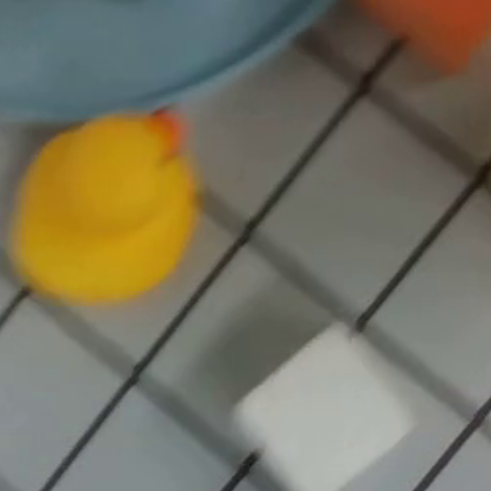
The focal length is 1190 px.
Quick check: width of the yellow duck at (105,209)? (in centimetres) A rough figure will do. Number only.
5

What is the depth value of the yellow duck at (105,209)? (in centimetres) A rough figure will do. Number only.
31

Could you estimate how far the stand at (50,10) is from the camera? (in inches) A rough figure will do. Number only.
13

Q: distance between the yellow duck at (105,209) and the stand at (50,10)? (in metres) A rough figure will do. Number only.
0.07

